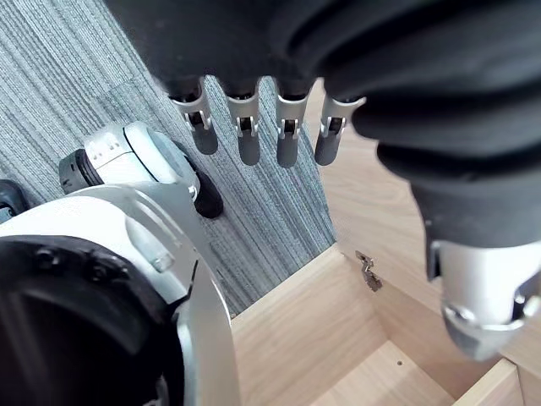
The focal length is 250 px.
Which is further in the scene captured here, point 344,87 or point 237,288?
point 237,288

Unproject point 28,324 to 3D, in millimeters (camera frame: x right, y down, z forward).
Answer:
(-83, 38, 84)

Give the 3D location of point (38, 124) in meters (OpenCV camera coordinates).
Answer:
(-0.438, -0.156, 0.464)

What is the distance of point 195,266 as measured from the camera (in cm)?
14.9

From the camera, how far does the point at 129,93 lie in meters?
0.503

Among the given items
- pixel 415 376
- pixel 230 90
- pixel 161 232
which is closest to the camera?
pixel 230 90

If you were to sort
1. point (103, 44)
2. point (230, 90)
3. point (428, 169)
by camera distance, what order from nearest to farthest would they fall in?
point (428, 169) → point (230, 90) → point (103, 44)

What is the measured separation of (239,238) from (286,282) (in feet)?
0.594

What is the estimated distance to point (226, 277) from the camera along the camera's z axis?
65.2 cm

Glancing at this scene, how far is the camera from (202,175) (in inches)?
22.71

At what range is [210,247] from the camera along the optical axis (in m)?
0.622

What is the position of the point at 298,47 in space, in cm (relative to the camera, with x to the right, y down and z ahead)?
(0.4, -3.1, 4.9)

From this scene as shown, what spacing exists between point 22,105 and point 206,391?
60.3 cm

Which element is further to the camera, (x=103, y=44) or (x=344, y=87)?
(x=103, y=44)

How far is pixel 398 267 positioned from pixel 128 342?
0.463m

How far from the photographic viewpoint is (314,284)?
2.175 ft

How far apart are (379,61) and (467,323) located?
0.061 metres

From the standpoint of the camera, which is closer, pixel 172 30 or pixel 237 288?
pixel 172 30

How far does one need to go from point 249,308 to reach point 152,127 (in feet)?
1.616

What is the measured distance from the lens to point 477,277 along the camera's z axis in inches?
2.01

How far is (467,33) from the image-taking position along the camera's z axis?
0.032 meters

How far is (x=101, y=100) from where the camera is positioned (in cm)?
48.9

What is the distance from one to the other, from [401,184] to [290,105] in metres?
0.300
